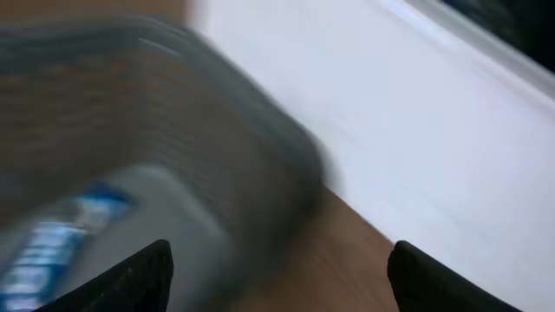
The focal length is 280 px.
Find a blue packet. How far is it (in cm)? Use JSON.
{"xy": [37, 269], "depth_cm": 33.4}
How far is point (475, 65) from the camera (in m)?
0.362
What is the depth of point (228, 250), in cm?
43.6
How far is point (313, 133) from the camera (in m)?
0.579
